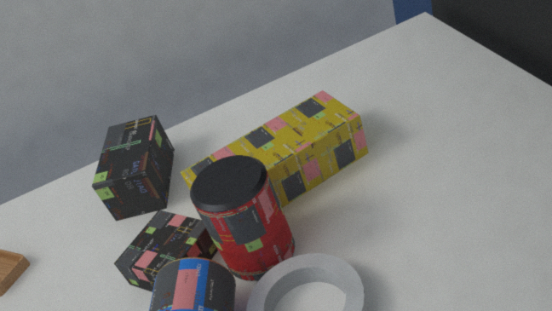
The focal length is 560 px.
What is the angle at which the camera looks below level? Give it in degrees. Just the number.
38
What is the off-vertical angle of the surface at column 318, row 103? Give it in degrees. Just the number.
90
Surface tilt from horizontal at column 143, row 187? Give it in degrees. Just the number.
90
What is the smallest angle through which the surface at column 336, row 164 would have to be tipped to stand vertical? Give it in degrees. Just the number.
0
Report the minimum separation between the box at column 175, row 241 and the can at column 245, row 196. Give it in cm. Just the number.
1.4
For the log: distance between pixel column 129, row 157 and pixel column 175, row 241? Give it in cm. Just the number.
14.8
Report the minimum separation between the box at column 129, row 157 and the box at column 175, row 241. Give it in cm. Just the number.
4.3
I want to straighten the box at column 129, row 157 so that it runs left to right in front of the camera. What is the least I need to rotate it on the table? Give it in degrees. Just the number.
87
